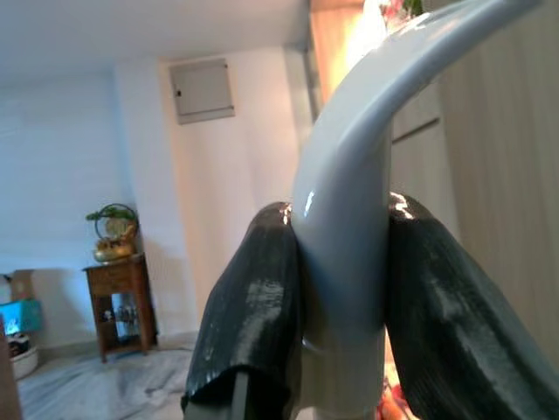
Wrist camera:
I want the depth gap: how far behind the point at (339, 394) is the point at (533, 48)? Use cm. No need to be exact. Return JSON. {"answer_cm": 69}
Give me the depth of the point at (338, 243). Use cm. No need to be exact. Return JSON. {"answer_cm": 7}
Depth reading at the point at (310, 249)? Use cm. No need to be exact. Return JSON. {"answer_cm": 7}
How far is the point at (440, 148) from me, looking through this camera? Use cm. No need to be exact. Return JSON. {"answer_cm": 80}
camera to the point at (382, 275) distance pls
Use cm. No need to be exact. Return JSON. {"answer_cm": 7}
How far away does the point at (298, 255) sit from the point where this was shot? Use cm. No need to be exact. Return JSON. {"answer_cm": 7}
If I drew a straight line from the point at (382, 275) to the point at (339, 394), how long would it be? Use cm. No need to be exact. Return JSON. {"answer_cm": 4}
